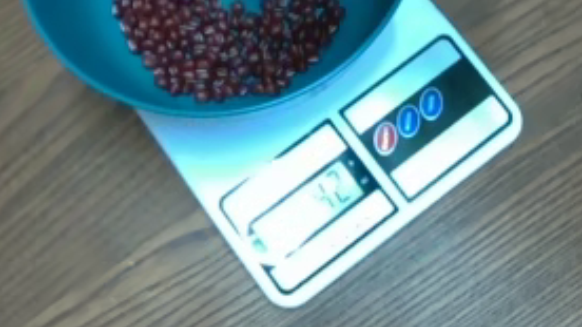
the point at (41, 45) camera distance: 38 cm
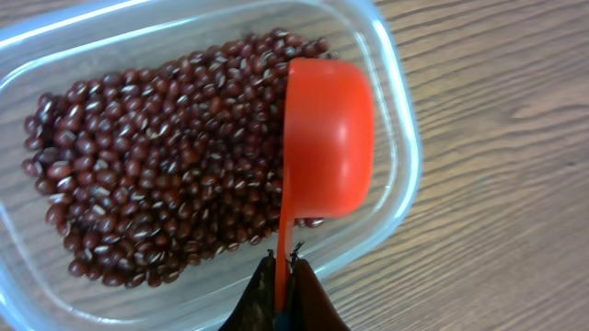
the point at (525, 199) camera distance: 24 cm
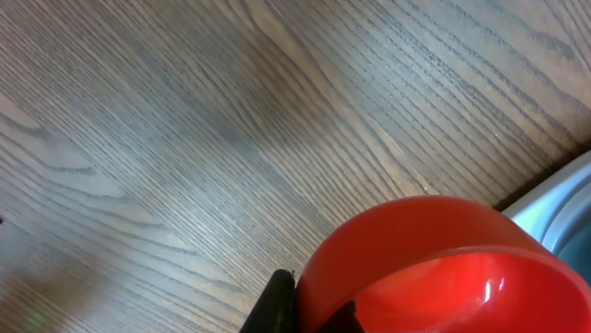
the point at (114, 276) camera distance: 29 cm
